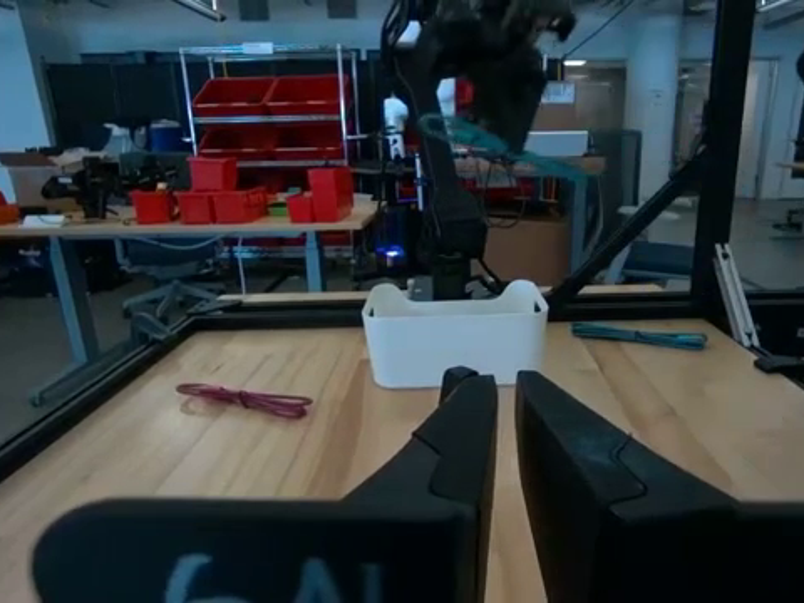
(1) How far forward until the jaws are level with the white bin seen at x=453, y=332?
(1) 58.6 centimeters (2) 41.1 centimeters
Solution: 2
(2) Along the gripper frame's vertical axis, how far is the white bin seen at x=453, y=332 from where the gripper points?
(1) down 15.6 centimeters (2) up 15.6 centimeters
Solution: 1
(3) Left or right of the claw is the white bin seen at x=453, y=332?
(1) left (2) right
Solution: 1
